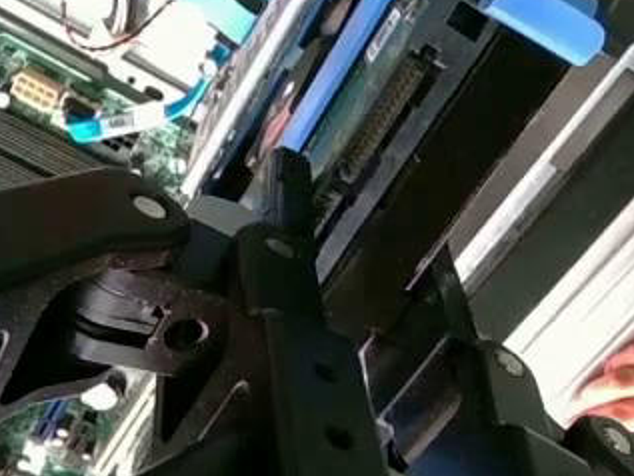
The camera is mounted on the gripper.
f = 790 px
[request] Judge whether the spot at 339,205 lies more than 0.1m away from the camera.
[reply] yes
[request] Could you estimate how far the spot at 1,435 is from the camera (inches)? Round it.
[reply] Depth: 18in.
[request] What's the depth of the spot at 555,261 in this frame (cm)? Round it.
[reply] 23cm from the camera.
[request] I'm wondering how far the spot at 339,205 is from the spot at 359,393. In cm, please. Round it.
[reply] It comes to 6cm.
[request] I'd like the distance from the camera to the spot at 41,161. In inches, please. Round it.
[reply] The spot at 41,161 sits about 14in away.
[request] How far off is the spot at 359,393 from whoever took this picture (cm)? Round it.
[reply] I'd estimate 9cm.
